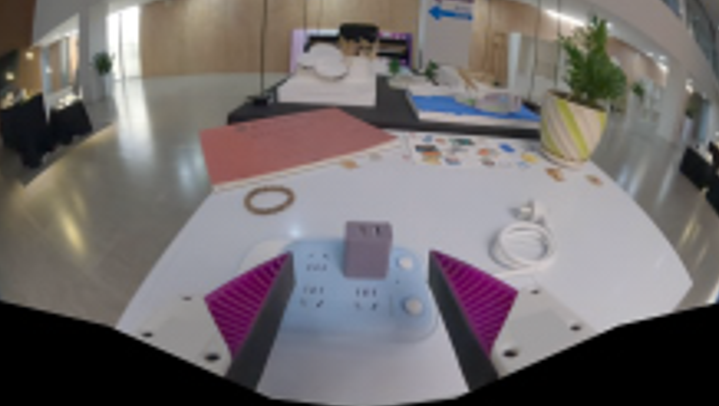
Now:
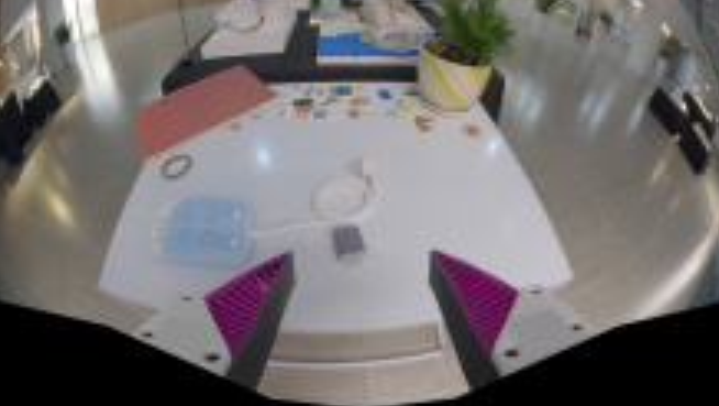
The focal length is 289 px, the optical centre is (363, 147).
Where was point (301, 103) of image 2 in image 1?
[425, 149]
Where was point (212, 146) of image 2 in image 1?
[323, 182]
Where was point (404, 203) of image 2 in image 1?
[578, 245]
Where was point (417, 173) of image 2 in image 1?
[575, 217]
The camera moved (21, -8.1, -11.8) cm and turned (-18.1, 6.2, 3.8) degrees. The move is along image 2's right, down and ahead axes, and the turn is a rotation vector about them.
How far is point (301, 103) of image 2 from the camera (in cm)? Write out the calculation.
In image 1: (425, 149)
Lens distortion: small
With the camera's turn undone = (425, 149) rotated by (18.1, -6.2, -3.8) degrees = (392, 52)
Parallax in x = 392 − 301 = 91 px
Pixels from centre = 392 − 363 = 29 px
Depth = (focal length × move right − pixels from centre × move ahead) ÷ parallax = (289 × 21 − 29 × (-11.8)) ÷ 91 = (6069 − (-342.2)) ÷ 91 = 6411.2 ÷ 91 = 70.5 cm
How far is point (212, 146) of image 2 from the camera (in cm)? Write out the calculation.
In image 1: (323, 182)
Lens distortion: too large to triangulate
Estimated depth ≈ 56.1 cm
